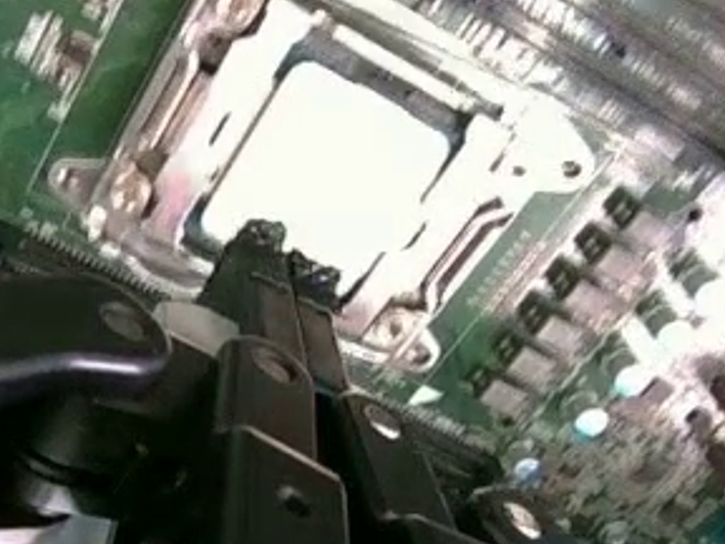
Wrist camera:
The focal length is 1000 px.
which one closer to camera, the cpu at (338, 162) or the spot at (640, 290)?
cpu at (338, 162)
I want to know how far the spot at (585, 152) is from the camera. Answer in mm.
229
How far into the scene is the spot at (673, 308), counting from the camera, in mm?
249
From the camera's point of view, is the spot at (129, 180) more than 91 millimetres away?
Yes
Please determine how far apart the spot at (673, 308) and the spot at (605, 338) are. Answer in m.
0.017
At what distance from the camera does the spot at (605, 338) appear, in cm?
25.5
